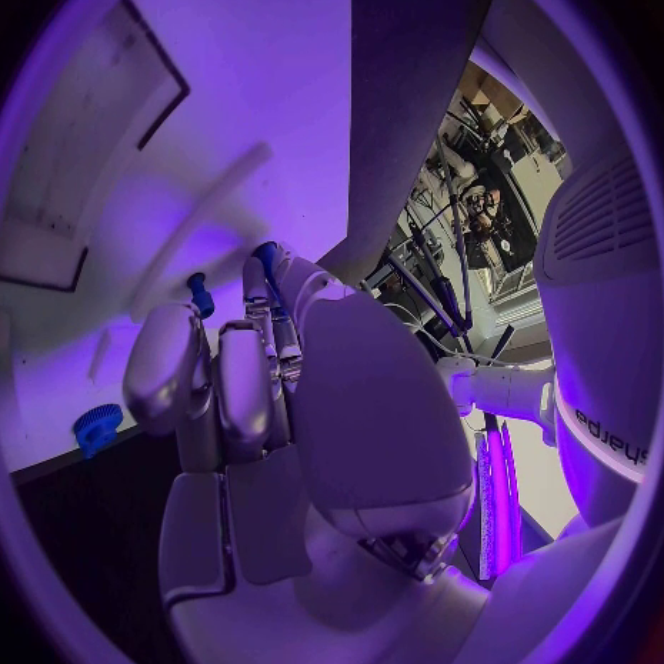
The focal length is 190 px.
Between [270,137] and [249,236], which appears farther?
[249,236]

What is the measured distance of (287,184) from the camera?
0.331 feet

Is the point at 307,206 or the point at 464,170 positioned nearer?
the point at 307,206

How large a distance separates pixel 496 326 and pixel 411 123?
4.189m

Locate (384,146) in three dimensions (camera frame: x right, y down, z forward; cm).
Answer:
(4.6, -12.5, 13.0)

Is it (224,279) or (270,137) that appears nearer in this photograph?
(270,137)

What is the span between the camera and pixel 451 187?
1.643 feet

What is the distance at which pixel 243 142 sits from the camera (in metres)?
0.062

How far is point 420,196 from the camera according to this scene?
2.468 m

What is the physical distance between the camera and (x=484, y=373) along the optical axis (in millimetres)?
369

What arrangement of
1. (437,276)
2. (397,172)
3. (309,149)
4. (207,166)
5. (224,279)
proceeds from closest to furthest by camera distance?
1. (207,166)
2. (309,149)
3. (224,279)
4. (397,172)
5. (437,276)

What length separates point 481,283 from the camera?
2915mm

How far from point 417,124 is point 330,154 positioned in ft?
0.328

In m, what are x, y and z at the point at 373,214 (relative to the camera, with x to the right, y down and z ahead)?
(0.057, -0.127, 0.240)

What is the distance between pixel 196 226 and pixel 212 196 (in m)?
0.014

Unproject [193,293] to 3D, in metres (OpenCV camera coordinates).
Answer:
(-0.083, -0.018, 0.096)

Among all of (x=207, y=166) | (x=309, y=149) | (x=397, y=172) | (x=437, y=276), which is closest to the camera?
(x=207, y=166)

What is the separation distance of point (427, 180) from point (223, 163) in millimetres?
2787

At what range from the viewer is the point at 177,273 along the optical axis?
8.5cm

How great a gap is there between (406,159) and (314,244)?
0.414ft

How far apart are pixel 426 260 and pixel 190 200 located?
75.8 cm

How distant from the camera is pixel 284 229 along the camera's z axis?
0.438ft

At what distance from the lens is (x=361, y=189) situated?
168 millimetres
